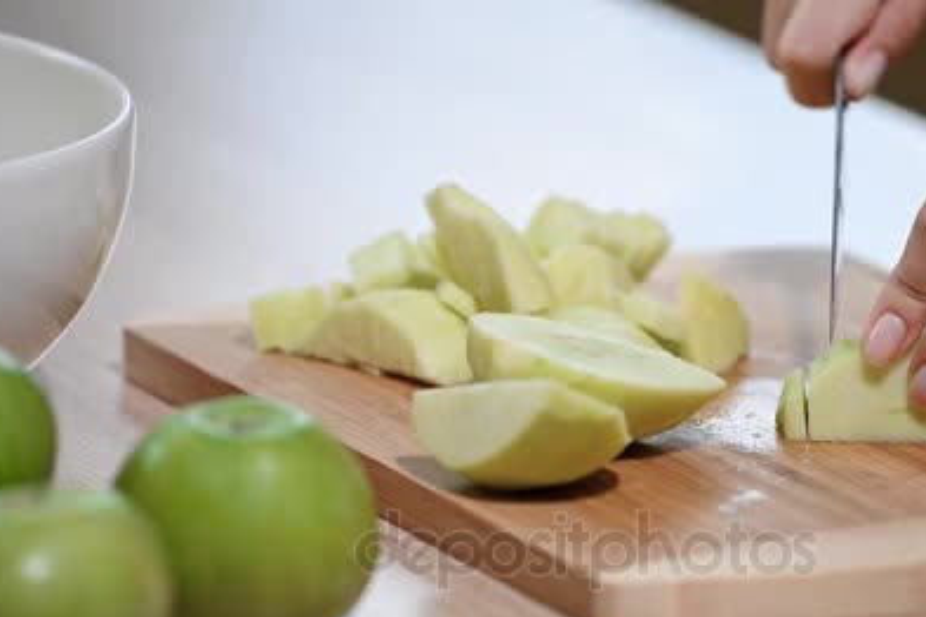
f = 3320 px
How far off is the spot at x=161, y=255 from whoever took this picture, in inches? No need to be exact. Around 53 inches.
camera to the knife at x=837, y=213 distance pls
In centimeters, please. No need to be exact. Around 115 centimeters.
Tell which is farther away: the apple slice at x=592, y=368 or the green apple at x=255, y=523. The apple slice.
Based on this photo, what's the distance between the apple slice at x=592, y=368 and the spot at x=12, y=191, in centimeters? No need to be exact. Around 20 centimeters.
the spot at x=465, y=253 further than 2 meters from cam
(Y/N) N.
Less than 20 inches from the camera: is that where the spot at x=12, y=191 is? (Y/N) N.
